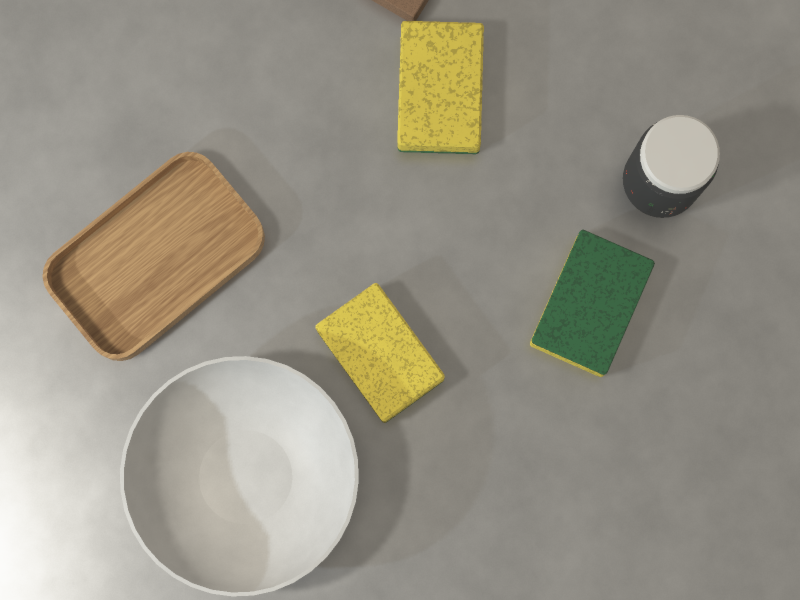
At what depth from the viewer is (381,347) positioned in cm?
134.3

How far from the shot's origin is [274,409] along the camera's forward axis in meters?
1.355

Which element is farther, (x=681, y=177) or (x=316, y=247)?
(x=316, y=247)

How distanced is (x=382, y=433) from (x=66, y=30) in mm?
431

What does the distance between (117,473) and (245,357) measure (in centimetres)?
15.1

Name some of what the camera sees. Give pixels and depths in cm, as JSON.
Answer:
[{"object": "bowl", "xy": [239, 476], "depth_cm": 135.5}]

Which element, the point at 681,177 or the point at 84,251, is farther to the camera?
the point at 84,251

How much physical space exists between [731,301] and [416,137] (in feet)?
0.956

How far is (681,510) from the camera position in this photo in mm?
1353

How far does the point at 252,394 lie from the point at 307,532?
119 millimetres

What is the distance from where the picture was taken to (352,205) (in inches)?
54.66

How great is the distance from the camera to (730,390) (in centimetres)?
136.5

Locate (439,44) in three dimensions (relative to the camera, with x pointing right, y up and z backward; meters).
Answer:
(0.032, 0.210, -1.377)

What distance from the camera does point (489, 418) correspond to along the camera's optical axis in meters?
1.364

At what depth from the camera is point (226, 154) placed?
4.576ft

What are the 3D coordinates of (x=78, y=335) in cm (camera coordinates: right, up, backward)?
(-26.4, -2.9, -137.5)

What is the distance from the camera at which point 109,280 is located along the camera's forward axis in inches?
54.26
